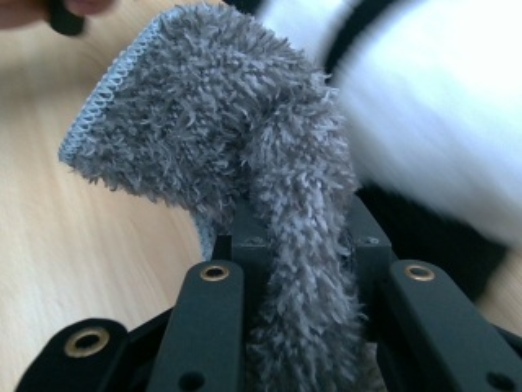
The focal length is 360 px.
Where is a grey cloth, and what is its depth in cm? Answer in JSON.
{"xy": [248, 164], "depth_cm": 9.2}
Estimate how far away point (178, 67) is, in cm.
9.3
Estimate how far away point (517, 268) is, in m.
0.178
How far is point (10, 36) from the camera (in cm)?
32.3
